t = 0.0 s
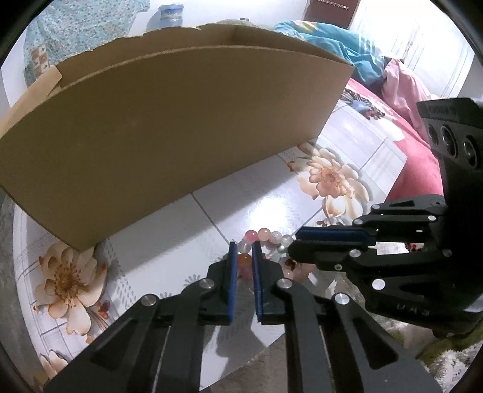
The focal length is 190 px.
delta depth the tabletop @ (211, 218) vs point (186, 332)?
The tabletop @ (211, 218) is farther by 0.093m.
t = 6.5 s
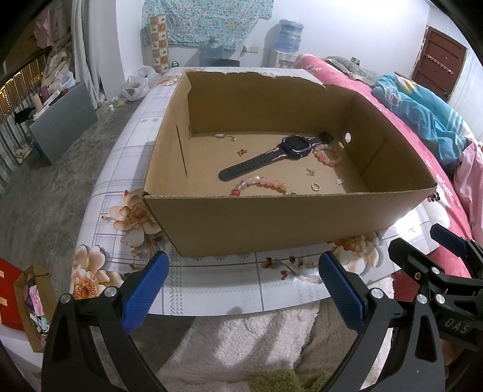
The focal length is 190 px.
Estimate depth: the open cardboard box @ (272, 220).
Estimated at 0.125m.
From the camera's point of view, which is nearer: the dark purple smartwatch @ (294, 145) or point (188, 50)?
The closer one is the dark purple smartwatch @ (294, 145).
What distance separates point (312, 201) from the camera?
It's 0.107m away.
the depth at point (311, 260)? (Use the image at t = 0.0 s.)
Estimated at 0.114m.
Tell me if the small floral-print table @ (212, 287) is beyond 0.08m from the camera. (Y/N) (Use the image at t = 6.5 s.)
Y.
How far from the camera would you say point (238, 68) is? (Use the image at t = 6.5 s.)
0.576m, roughly.
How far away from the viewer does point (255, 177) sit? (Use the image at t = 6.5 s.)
It's about 0.239m away.
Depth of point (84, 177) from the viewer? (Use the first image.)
0.068m, roughly.
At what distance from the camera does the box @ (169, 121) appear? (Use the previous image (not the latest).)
That's 0.081m.
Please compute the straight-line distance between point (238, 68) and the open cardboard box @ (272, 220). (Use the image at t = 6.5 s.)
Around 0.695m.
